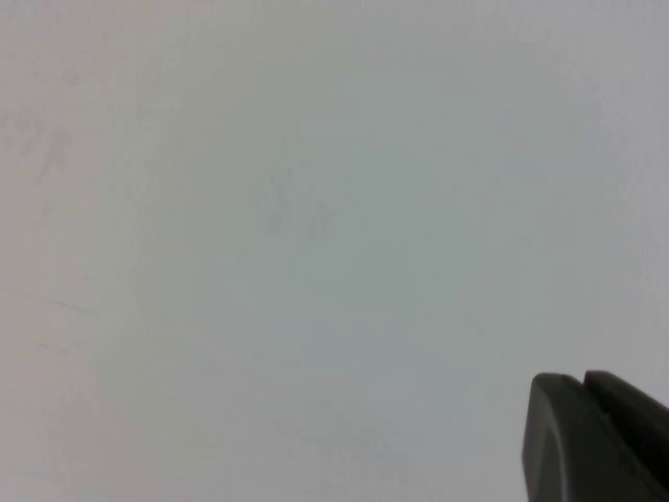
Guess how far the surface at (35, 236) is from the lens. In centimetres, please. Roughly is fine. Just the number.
58

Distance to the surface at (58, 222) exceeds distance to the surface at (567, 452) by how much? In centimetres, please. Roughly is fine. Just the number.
49

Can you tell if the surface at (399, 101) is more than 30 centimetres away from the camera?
yes

